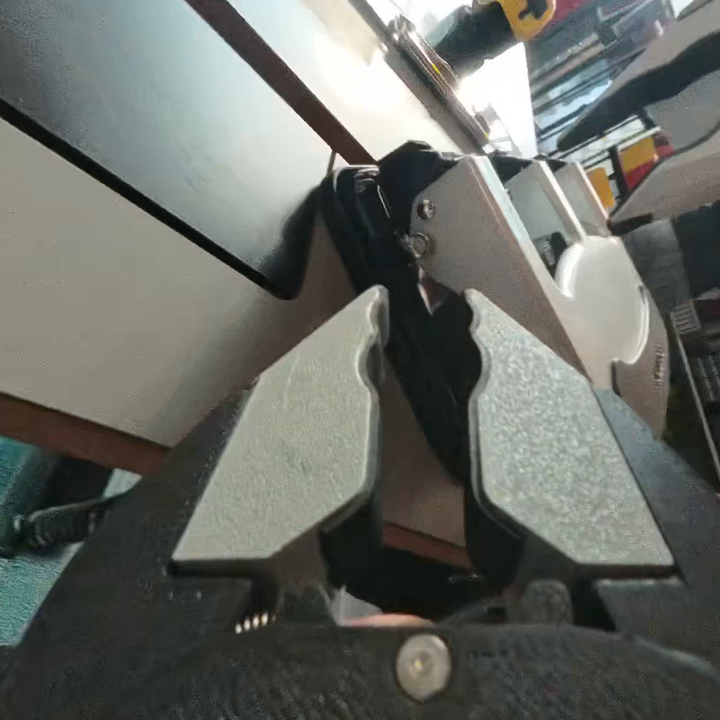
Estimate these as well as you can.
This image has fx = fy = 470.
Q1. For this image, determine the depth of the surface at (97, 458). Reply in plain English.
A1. Seen from the camera, the surface at (97, 458) lies at a depth of 14.5 cm.

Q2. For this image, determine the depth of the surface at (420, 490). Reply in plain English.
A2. Seen from the camera, the surface at (420, 490) lies at a depth of 20.4 cm.

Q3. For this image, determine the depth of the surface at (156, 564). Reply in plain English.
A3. Seen from the camera, the surface at (156, 564) lies at a depth of 6.9 cm.

